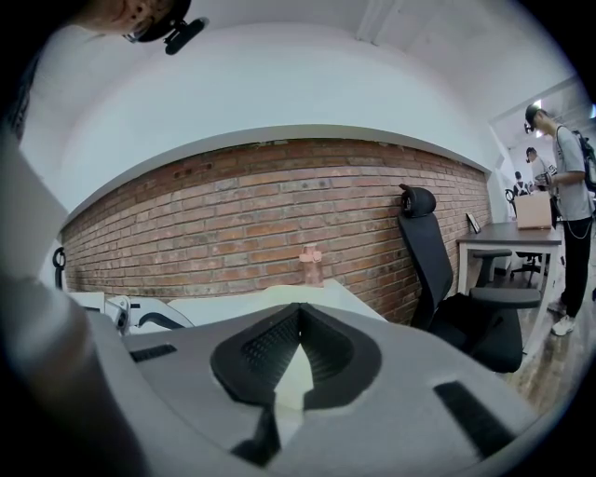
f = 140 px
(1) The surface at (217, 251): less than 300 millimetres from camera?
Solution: nope
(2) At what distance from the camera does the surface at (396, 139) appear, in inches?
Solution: roughly 23.8 inches
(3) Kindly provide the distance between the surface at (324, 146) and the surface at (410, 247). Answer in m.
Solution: roughly 0.613 metres
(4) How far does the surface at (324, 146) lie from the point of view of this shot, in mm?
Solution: roughly 641 millimetres
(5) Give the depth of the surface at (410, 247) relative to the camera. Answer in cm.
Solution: roughly 47.1 centimetres
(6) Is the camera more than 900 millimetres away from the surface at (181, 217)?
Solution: nope
